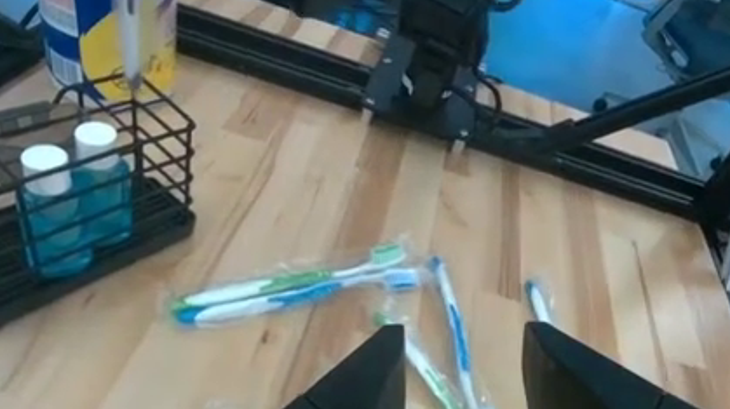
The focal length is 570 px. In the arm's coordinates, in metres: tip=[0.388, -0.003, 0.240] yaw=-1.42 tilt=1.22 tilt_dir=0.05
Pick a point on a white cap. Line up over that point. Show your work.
White cap: at (44, 157)
Spot straight below the gripper: below the picture
Gap right in the picture: about -0.189 m
Gap up in the picture: about 0.195 m
Picture right, in the arm's axes = (cos(yaw), sin(yaw)) = (cos(-1.42), sin(-1.42)) = (0.150, -0.989)
Picture up, in the arm's axes = (-sin(yaw), cos(yaw)) = (0.989, 0.150)
Move = gap right * picture right + gap up * picture up = -0.189 * (0.150, -0.989) + 0.195 * (0.989, 0.150) = (0.165, 0.216) m
New position = tip + move = (0.388, -0.003) + (0.165, 0.216) = (0.553, 0.213) m
Distance to move = sqrt(0.165^2 + 0.216^2) = 0.272 m
Lined up to begin with (within 0.02 m)? 0.272 >= 0.02, so no
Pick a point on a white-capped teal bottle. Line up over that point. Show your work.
White-capped teal bottle: at (56, 244)
Spot straight below the gripper: below the picture
Gap right in the picture: about -0.186 m
Gap up in the picture: about 0.188 m
Picture right, in the arm's axes = (cos(yaw), sin(yaw)) = (cos(-1.42), sin(-1.42)) = (0.150, -0.989)
Picture up, in the arm's axes = (-sin(yaw), cos(yaw)) = (0.989, 0.150)
Move = gap right * picture right + gap up * picture up = -0.186 * (0.150, -0.989) + 0.188 * (0.989, 0.150) = (0.158, 0.212) m
New position = tip + move = (0.388, -0.003) + (0.158, 0.212) = (0.546, 0.209) m
Distance to move = sqrt(0.158^2 + 0.212^2) = 0.264 m
Lined up to begin with (within 0.02 m)? 0.264 >= 0.02, so no
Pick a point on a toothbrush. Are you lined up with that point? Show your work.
Toothbrush: at (385, 254)
Spot straight below the gripper: below the picture
Gap right in the picture: about 0.026 m
Gap up in the picture: about 0.277 m
Picture right, in the arm's axes = (cos(yaw), sin(yaw)) = (cos(-1.42), sin(-1.42)) = (0.150, -0.989)
Picture up, in the arm's axes = (-sin(yaw), cos(yaw)) = (0.989, 0.150)
Move = gap right * picture right + gap up * picture up = 0.026 * (0.150, -0.989) + 0.277 * (0.989, 0.150) = (0.278, 0.016) m
New position = tip + move = (0.388, -0.003) + (0.278, 0.016) = (0.666, 0.013) m
Distance to move = sqrt(0.278^2 + 0.016^2) = 0.278 m
Lined up (within 0.02 m)? 0.278 >= 0.02, so no
